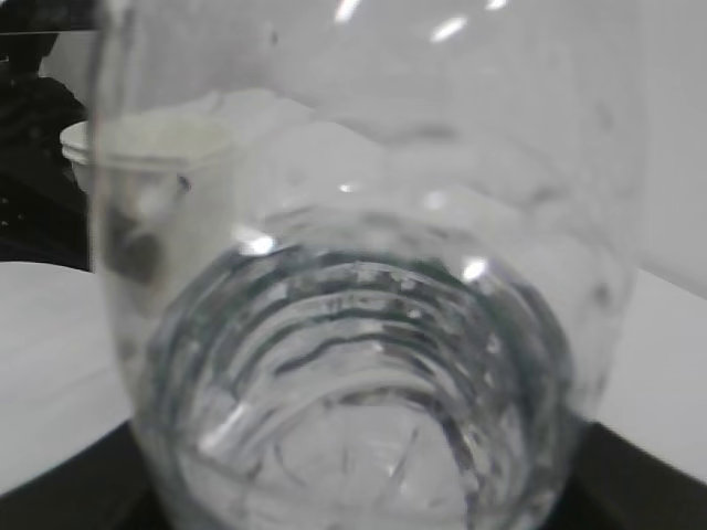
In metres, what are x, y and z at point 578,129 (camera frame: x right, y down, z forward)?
(0.208, -0.108, 0.509)

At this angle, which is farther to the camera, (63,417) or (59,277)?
(59,277)

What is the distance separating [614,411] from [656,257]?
212 mm

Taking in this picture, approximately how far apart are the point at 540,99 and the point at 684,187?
0.152 meters

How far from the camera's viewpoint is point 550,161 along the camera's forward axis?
514 mm

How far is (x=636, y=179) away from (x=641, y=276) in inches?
3.91

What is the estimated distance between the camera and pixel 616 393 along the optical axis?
1.362 feet

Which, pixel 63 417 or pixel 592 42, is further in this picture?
pixel 592 42

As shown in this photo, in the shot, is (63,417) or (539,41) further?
(539,41)

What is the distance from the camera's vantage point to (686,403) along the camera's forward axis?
1.352ft

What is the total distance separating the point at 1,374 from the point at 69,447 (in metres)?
0.094

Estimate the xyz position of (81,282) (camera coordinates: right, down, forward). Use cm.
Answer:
(-24.6, 3.3, 48.9)

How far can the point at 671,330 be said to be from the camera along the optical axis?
48.1 cm

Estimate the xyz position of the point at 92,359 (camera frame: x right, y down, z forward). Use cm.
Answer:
(-20.0, 8.7, 41.5)

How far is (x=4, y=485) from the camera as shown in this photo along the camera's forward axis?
0.328m

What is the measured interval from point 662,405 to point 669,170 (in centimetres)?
21.9

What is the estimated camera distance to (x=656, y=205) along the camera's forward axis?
52.5 cm

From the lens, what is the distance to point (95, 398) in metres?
0.386

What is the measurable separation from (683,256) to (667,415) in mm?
190

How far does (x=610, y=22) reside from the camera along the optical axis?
19.23 inches

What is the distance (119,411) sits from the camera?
0.377m
